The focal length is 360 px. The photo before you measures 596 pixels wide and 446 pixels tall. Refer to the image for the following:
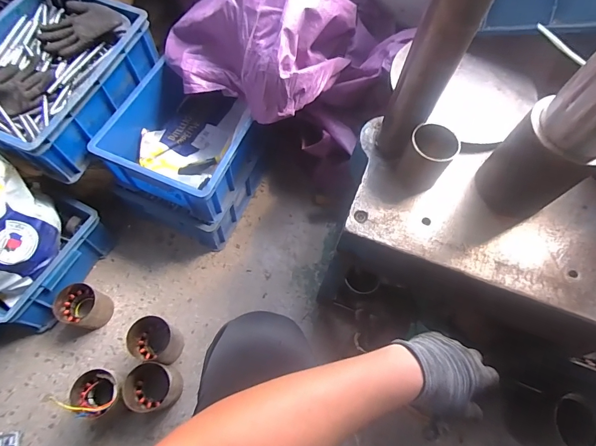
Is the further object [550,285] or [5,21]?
[5,21]

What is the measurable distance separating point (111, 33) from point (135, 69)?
0.082 metres

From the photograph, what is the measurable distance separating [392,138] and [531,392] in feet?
2.311

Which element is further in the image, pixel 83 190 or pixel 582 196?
pixel 83 190

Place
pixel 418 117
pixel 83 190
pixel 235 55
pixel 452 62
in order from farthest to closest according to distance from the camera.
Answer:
pixel 83 190 → pixel 235 55 → pixel 418 117 → pixel 452 62

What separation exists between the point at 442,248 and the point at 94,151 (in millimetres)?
697

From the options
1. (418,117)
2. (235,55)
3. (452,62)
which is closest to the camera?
(452,62)

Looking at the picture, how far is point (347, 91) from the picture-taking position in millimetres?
882

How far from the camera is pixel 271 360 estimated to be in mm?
469

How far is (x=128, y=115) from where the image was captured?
34.09 inches

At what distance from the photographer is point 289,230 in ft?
3.370

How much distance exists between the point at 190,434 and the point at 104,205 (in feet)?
2.565

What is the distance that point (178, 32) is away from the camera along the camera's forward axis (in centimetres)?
86.9

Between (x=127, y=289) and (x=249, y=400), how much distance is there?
2.310ft

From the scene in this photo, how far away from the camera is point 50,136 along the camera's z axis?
702 mm

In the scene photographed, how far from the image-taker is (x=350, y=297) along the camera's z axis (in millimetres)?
894

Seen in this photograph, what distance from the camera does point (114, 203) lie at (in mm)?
982

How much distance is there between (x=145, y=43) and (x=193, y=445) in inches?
32.79

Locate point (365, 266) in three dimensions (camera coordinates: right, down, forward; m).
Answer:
(0.163, 0.105, 0.878)

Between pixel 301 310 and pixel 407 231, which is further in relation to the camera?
pixel 301 310

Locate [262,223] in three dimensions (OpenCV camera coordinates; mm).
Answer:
(-100, 1, 1037)

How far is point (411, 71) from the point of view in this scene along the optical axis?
0.477 m

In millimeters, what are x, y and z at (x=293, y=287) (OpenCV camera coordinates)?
(-12, 170, 960)
